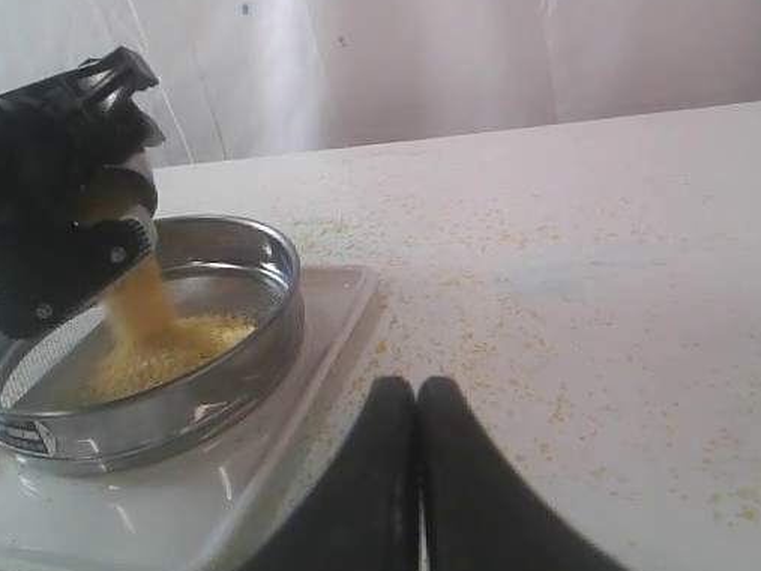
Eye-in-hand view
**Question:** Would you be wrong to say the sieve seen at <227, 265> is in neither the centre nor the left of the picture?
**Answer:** yes

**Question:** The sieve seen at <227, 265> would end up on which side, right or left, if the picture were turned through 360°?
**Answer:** left

